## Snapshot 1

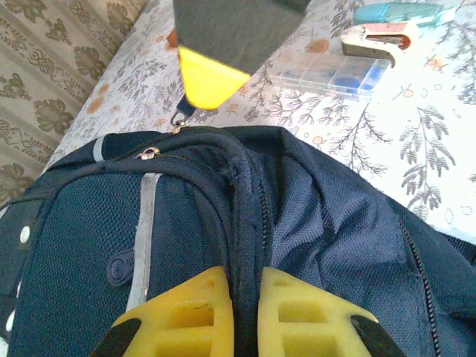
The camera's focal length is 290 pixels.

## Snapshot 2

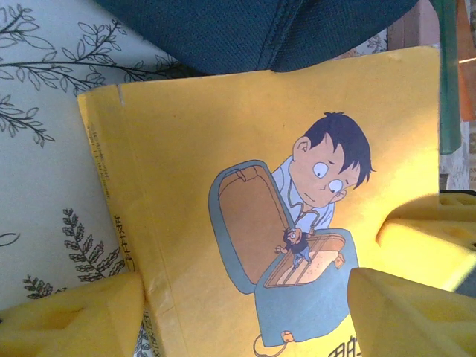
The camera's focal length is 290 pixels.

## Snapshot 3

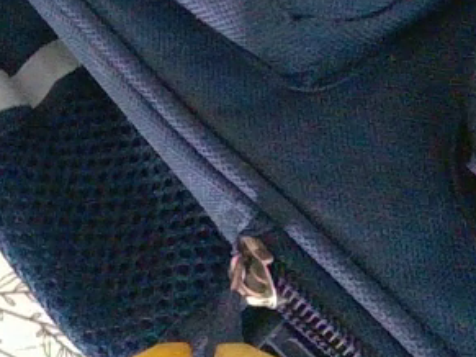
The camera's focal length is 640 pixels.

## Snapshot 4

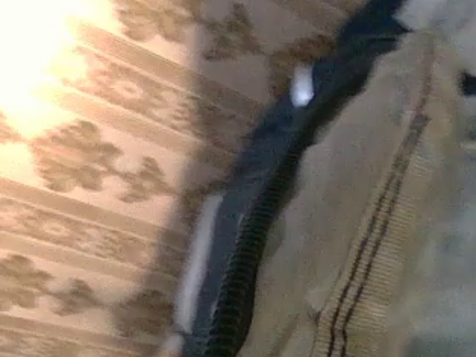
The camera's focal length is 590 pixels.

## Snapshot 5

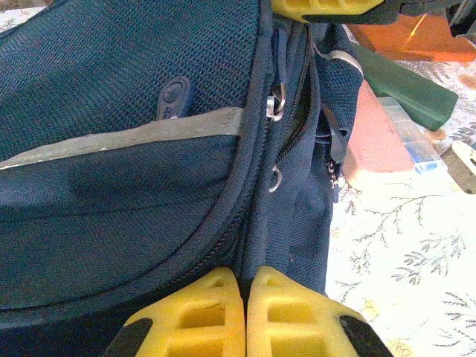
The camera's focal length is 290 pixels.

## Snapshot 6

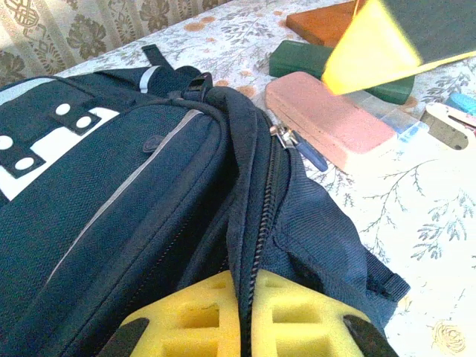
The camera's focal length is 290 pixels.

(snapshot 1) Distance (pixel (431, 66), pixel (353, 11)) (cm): 13.7
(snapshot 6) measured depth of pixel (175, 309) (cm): 6.8
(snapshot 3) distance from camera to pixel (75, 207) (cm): 13.3
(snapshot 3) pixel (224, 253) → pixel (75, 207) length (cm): 3.3
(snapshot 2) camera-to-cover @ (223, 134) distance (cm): 10.8
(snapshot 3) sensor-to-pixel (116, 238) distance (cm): 13.3
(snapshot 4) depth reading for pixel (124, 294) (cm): 56.1
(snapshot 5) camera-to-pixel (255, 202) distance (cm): 9.0
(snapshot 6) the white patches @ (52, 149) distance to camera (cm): 24.9
